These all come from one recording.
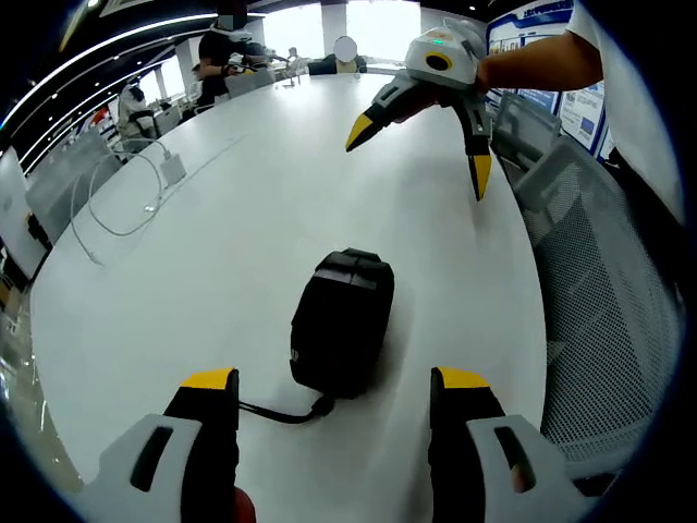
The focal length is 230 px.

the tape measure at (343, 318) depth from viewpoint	10.0 cm
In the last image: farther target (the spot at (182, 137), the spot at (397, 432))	The spot at (182, 137)
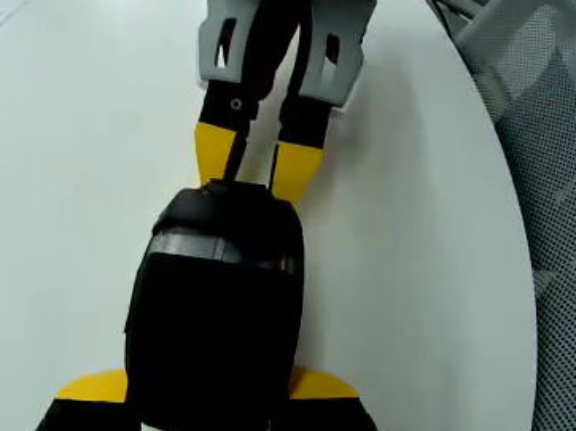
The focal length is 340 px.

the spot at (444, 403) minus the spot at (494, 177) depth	-8.0 cm
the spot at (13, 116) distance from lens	19.7 cm
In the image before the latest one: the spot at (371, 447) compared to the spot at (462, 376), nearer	The spot at (462, 376)
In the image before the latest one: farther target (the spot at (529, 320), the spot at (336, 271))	The spot at (529, 320)
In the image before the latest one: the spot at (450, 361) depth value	16.0 cm
